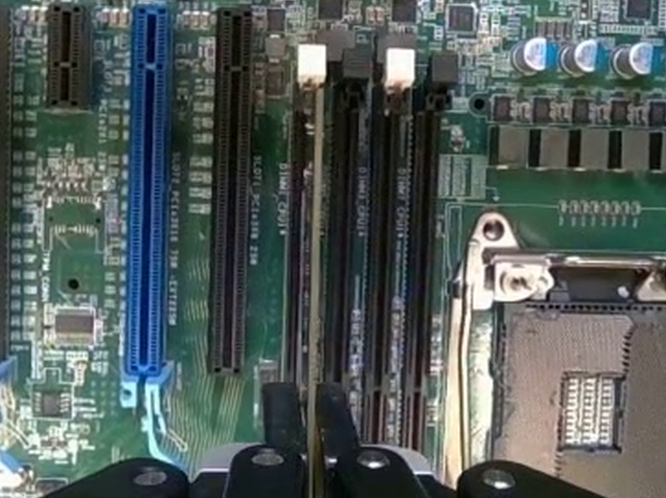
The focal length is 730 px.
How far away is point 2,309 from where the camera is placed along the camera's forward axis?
0.178 metres

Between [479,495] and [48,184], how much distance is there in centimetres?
12.7

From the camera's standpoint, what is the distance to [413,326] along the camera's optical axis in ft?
0.627

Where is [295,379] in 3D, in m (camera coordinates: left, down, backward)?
(0.010, 0.033, -0.190)

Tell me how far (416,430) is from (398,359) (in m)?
0.019

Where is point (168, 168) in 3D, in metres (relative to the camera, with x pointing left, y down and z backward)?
(0.041, -0.020, -0.178)

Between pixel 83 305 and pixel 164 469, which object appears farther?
pixel 83 305

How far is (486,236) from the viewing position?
193 mm

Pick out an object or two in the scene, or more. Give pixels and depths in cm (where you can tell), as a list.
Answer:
- ram [313,287]
- empty processor socket [602,381]: 20.1 cm
- green motherboard [85,195]: 17.8 cm

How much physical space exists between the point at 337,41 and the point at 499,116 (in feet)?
0.151

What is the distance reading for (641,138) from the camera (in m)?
0.189

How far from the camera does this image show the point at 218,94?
17.6 cm

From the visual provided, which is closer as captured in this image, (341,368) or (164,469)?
(164,469)

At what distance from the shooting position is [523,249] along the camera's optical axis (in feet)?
0.636

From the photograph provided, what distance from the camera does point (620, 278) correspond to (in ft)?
0.651

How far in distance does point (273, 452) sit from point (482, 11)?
0.125m

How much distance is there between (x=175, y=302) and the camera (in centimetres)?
18.5

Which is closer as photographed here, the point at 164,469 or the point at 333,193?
the point at 164,469
